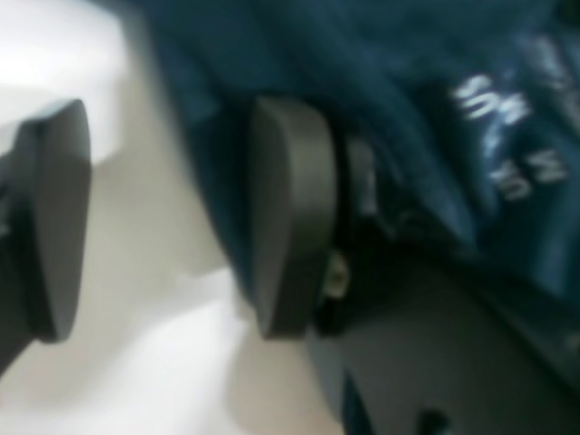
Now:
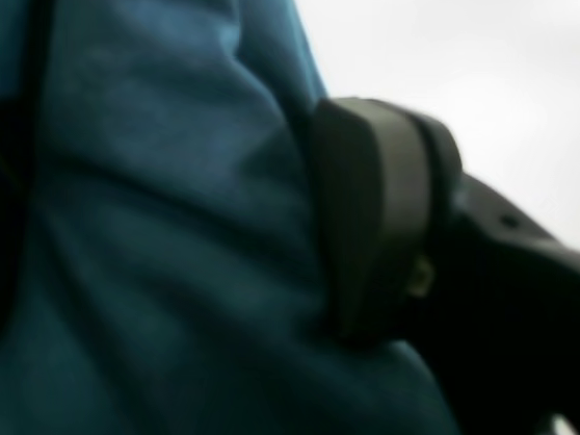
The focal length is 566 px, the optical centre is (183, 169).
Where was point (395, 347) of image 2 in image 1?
moved
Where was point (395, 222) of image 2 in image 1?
moved
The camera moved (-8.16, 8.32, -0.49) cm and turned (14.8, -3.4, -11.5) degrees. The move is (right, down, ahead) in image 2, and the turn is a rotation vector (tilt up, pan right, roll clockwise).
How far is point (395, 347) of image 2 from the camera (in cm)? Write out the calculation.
In image 1: it moved, so can't triangulate
Depth by eye ≈ 8.1 cm
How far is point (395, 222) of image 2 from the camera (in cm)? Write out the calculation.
In image 1: it moved, so can't triangulate
Depth by eye ≈ 7.3 cm
